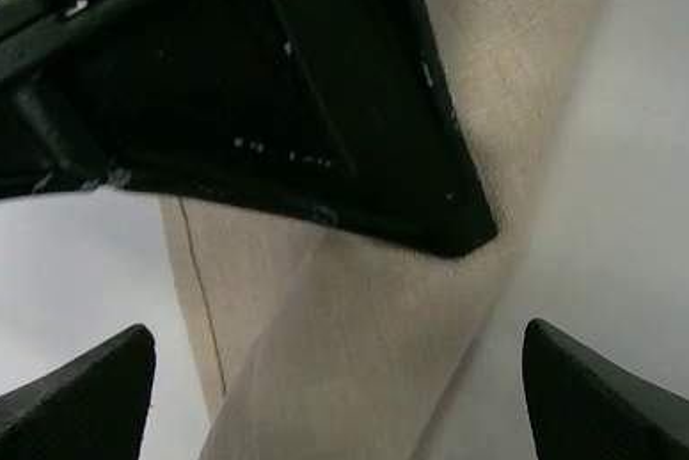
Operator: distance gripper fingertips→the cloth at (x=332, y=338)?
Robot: Measured at the fingertips, my distance to the cloth at (x=332, y=338) is 0.3 in.
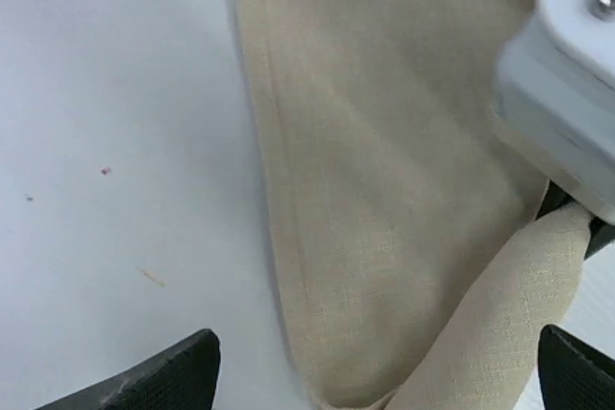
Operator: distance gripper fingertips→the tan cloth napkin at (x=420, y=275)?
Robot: Measured at the fingertips, my distance to the tan cloth napkin at (x=420, y=275) is 4.1 in.
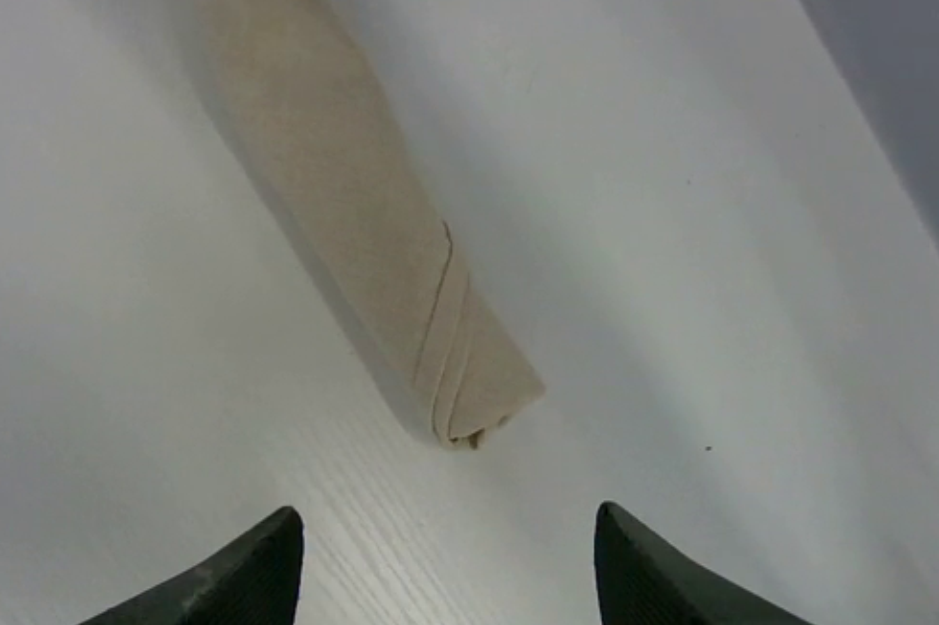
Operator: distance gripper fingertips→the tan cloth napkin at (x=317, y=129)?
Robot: Measured at the fingertips, my distance to the tan cloth napkin at (x=317, y=129) is 7.3 in.
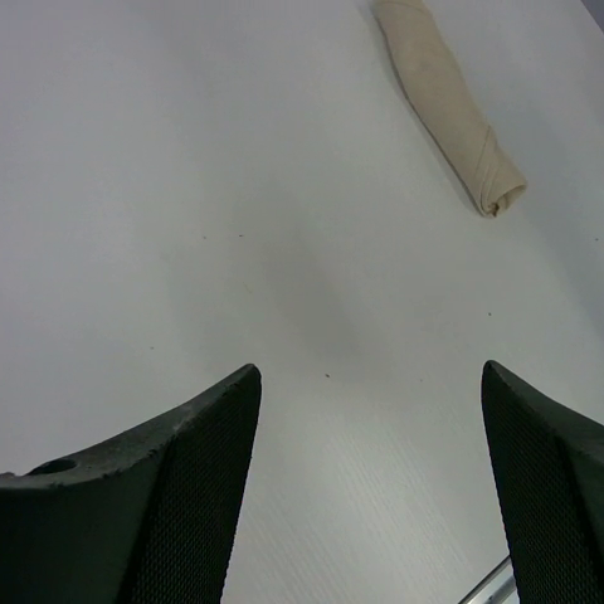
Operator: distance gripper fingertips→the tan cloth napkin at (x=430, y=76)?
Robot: Measured at the fingertips, my distance to the tan cloth napkin at (x=430, y=76) is 16.4 in.
